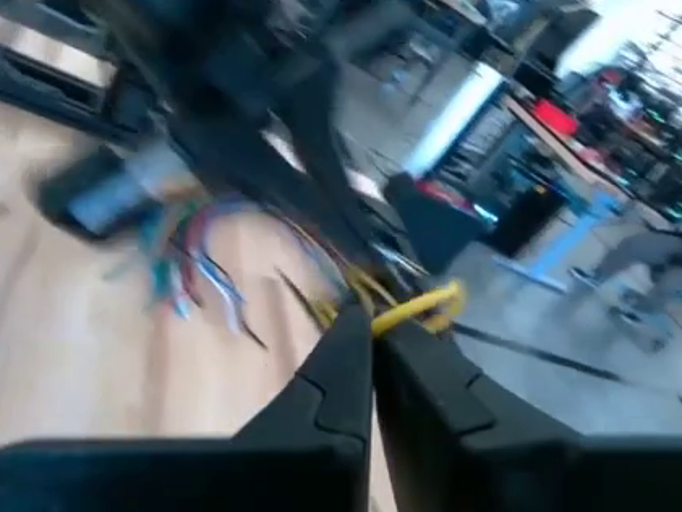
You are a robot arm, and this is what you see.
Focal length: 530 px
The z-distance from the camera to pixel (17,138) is 43.3 centimeters.
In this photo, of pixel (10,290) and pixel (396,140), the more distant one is pixel (396,140).
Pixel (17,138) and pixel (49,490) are 48.8 centimeters apart.
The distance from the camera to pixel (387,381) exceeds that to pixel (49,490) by 5.1 centimeters.
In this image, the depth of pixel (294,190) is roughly 20.1 centimeters.
